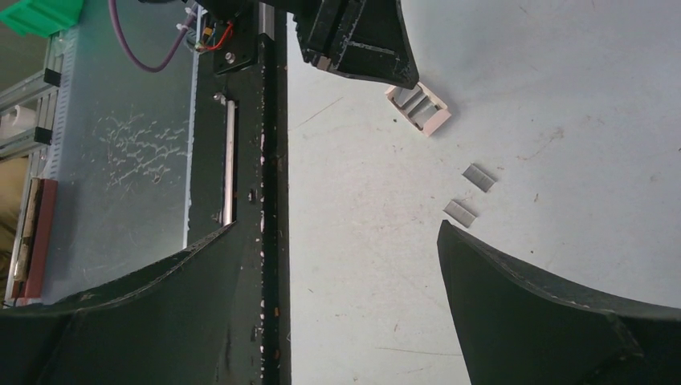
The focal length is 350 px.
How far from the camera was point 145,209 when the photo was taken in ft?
1.610

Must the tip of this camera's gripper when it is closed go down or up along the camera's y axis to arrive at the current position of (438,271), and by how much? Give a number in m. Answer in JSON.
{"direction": "down", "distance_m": 0.053}

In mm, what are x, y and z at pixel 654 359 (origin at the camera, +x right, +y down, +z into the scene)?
(45, 24, 50)

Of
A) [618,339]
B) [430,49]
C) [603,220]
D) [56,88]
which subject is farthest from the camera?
[56,88]

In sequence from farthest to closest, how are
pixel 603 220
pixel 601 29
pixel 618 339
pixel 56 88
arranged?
pixel 56 88 → pixel 601 29 → pixel 603 220 → pixel 618 339

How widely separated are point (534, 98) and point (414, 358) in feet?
0.816

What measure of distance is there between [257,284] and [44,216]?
0.465 m

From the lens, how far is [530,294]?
77mm

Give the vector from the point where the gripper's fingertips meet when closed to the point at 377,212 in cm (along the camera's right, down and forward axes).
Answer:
(3.5, 0.3, 19.1)

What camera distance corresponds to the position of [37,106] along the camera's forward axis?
0.708 metres

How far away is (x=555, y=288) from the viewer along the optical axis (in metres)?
0.081

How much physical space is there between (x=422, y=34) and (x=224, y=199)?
0.294 m

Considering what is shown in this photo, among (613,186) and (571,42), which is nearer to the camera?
(613,186)

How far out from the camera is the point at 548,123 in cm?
28.8

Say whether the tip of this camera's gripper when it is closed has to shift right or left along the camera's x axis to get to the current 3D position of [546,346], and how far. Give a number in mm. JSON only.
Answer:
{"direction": "right", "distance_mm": 43}

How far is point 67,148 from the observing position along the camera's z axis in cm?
62.0

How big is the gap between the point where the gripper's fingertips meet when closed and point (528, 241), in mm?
201

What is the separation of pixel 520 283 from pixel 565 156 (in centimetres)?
24.3

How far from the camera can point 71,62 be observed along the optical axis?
2.221 feet

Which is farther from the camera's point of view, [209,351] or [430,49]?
[430,49]

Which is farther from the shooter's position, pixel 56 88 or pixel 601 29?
pixel 56 88

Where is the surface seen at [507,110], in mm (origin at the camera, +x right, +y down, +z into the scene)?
(145, -73, 304)

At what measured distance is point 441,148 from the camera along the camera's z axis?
32.4 centimetres

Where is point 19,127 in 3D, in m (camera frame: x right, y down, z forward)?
(-0.666, -0.133, 0.705)

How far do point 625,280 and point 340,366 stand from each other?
244mm

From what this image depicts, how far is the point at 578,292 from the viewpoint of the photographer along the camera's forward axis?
0.259ft

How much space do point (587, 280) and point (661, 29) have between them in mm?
202
